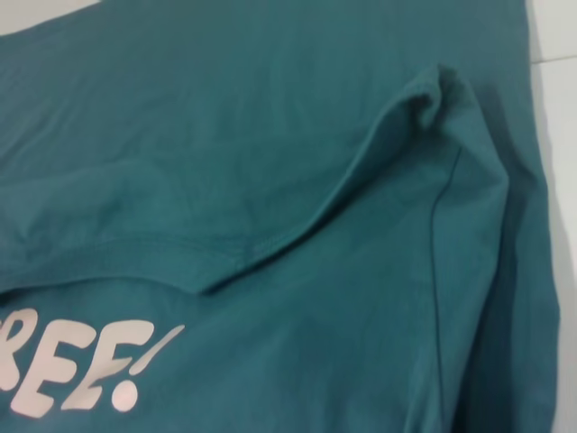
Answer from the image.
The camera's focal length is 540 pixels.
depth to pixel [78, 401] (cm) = 25
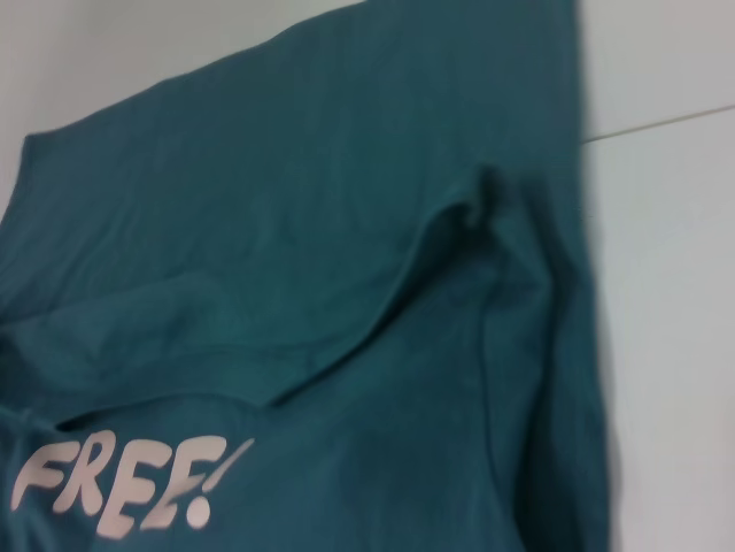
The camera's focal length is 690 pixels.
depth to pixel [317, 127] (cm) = 47
